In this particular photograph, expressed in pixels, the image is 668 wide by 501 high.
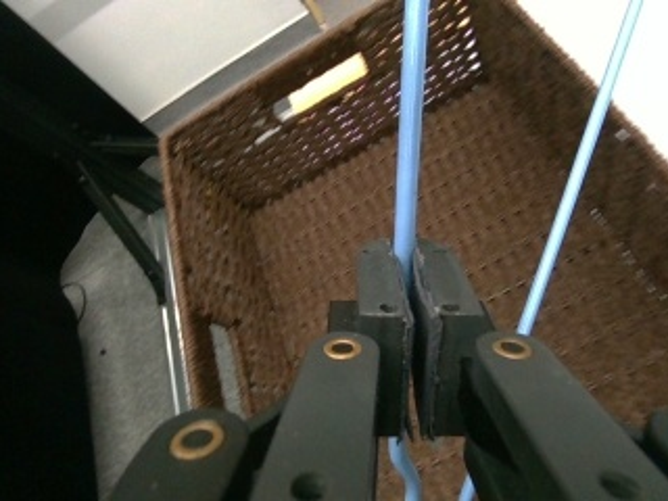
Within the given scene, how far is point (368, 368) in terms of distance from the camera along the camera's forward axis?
6.7cm

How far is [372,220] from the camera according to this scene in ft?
1.25

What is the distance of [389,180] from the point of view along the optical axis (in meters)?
0.39

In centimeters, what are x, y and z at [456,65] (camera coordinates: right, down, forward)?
(10.4, -15.6, 37.8)

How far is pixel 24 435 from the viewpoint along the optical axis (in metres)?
0.96

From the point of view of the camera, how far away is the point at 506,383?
6.2 cm

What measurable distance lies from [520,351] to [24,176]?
139.6 cm

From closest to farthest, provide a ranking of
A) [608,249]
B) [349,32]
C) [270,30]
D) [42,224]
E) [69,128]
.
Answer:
[608,249] < [349,32] < [69,128] < [42,224] < [270,30]

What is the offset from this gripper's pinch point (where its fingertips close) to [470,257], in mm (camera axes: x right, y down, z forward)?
(87, -2, 221)

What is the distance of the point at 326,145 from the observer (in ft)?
1.32

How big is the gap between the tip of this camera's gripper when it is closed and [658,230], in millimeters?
192

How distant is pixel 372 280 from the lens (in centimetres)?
9.1

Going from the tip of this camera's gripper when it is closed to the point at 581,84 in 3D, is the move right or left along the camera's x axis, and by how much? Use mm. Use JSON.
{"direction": "right", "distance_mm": 115}

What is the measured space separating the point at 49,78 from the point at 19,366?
665 mm

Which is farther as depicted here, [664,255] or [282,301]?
[282,301]

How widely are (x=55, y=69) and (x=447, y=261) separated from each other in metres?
1.27

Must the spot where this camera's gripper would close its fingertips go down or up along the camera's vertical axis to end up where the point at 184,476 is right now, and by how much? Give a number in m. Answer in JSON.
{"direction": "down", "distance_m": 0.018}

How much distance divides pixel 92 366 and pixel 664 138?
1.32 metres

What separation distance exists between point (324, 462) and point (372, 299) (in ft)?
0.12

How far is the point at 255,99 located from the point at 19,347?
1.03 meters

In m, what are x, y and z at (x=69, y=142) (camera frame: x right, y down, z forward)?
(-0.628, -0.257, 1.106)

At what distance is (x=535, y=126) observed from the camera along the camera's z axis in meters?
0.34

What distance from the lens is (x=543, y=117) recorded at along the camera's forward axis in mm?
315

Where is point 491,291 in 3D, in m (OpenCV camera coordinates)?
(0.113, 0.029, 0.317)

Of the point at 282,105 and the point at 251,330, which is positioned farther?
the point at 282,105

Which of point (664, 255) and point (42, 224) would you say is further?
point (42, 224)

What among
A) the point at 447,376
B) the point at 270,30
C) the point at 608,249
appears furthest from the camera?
the point at 270,30
